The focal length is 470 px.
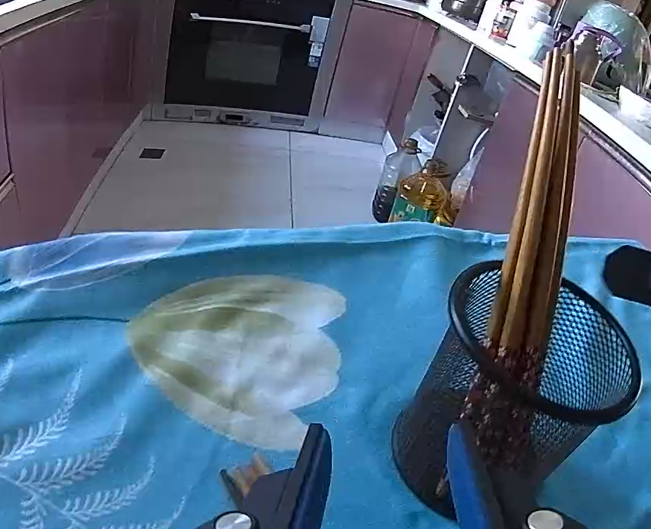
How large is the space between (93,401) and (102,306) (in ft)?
0.219

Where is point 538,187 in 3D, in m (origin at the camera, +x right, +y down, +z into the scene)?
(0.093, -0.036, 0.189)

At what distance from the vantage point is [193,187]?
5.883 ft

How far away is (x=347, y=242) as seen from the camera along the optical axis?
34.1 centimetres

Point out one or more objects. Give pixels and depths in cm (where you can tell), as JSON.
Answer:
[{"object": "cloth", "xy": [43, 396], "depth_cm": 20.3}, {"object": "mesh holder", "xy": [579, 358]}, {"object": "desk", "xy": [5, 373], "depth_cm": 20.5}]

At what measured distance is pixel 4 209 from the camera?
88.6 cm

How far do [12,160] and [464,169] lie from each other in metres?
1.472

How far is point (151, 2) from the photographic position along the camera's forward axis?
71.65 inches

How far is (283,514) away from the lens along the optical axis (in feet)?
0.267

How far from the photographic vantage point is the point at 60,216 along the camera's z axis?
1.292m

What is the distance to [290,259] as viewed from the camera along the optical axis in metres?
0.320

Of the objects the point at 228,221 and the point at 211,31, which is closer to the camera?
the point at 228,221

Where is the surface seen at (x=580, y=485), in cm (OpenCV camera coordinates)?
(14.4, 12.5, 21.4)

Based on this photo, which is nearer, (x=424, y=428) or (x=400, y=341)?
(x=424, y=428)

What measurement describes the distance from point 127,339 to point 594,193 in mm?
907

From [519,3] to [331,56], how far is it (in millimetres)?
942

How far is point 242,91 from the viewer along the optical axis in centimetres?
223.4
